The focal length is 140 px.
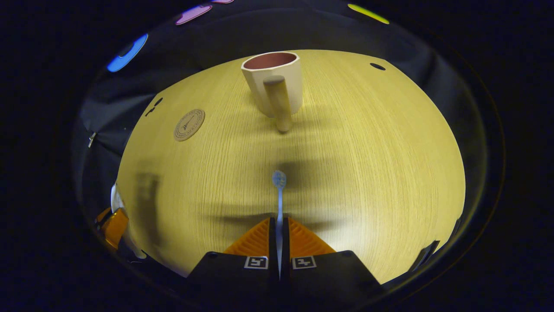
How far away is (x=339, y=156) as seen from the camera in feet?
0.539

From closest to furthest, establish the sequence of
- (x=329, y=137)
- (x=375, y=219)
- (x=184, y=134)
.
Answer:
1. (x=375, y=219)
2. (x=329, y=137)
3. (x=184, y=134)

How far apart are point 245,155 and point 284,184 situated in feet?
0.232

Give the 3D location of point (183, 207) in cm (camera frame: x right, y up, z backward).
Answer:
(-14.6, -8.5, -17.0)

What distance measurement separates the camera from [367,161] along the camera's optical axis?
15.4 cm

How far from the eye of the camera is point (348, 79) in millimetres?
224

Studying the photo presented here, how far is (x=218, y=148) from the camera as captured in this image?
7.83 inches

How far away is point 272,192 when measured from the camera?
0.161m

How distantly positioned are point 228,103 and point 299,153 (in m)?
0.181

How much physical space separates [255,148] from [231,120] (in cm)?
8.2

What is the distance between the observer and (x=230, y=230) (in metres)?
0.148

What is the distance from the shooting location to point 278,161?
175mm

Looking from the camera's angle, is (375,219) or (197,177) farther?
(197,177)

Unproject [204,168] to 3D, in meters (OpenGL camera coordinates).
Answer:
(-0.108, -0.015, -0.189)

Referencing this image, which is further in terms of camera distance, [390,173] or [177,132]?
[177,132]

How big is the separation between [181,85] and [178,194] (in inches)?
18.63

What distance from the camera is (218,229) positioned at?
150mm

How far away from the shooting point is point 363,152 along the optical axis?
0.525 feet

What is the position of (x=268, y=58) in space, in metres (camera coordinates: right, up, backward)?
(-0.013, 0.170, -0.154)

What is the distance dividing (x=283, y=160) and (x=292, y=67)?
0.130 m

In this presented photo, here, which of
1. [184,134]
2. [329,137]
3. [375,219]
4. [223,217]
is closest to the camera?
[375,219]

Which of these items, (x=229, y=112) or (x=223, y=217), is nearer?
(x=223, y=217)
